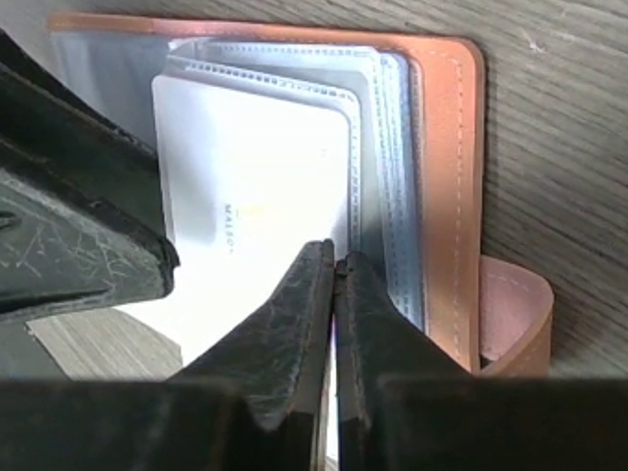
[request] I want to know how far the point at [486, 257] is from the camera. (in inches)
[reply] Looks like 5 inches.
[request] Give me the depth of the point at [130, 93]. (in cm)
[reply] Somewhere near 21 centimetres.
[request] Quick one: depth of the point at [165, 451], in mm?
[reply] 34 millimetres or so.
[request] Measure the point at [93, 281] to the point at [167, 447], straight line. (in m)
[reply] roughly 0.14 metres
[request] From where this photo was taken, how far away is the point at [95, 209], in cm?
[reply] It's roughly 16 centimetres from the lens.
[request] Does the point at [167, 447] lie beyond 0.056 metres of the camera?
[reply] nope
